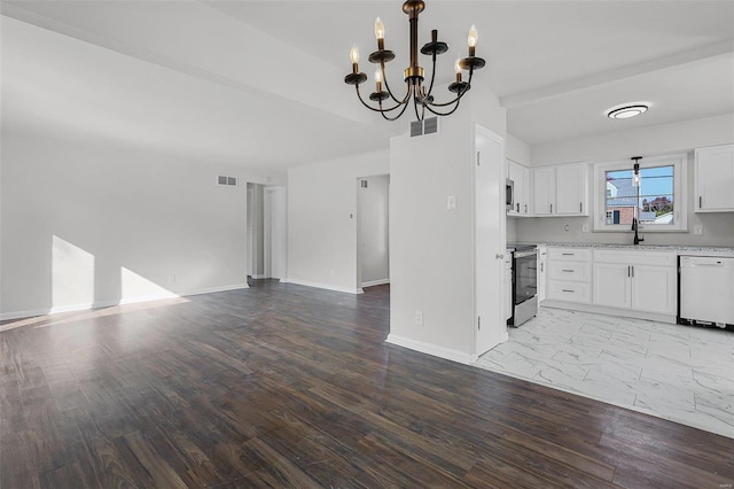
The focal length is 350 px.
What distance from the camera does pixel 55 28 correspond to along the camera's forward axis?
1.79 meters

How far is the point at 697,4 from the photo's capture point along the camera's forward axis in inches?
83.7

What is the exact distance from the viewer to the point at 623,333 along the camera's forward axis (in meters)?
3.88

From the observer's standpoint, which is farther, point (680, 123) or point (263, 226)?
point (263, 226)

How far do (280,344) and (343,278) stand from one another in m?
3.26

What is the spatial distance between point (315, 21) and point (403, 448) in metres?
2.69

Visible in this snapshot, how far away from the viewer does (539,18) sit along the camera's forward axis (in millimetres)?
2277

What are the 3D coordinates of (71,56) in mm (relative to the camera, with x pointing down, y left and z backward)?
(-1426, 2247, -2648)

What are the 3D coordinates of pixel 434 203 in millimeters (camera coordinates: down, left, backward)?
(-385, -634, -3289)

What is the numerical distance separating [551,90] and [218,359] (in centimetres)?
394

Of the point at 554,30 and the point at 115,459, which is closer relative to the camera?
the point at 115,459

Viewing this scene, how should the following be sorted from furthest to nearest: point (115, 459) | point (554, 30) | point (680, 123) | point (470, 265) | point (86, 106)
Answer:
point (680, 123) > point (86, 106) > point (470, 265) > point (554, 30) > point (115, 459)

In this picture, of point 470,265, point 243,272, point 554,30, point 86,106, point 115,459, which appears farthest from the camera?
point 243,272

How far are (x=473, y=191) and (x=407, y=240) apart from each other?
803 mm

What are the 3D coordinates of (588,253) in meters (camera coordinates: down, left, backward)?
(0.12, -3.07, -4.82)

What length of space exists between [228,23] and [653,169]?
568 cm

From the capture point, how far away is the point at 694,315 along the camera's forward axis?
4.07 metres

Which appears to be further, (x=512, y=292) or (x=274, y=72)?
(x=512, y=292)

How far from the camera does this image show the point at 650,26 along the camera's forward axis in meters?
2.35

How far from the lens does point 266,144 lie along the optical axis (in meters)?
5.30

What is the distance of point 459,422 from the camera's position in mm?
2109

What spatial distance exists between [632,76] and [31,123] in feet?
20.8

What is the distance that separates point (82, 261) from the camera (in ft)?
17.1
